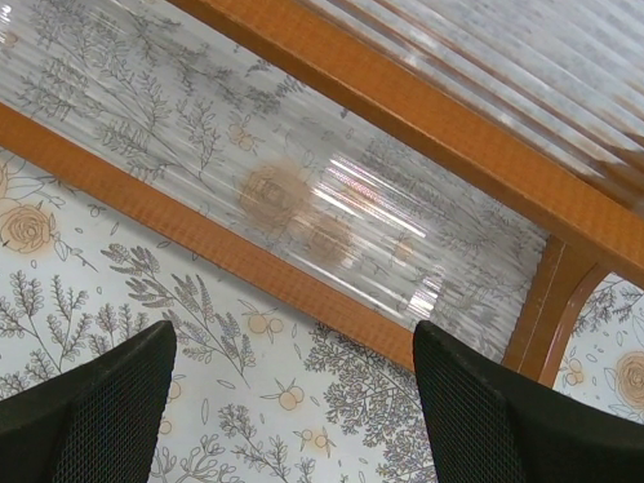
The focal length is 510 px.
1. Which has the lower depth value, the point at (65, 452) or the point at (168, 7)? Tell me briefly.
Going with the point at (65, 452).
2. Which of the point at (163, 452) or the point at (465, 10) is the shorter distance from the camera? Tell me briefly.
The point at (163, 452) is closer to the camera.
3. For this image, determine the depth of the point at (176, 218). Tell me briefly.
Estimated at 270 mm.
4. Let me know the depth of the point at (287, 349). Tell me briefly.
Looks like 295 mm.
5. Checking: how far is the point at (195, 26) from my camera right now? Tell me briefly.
321 mm or so.
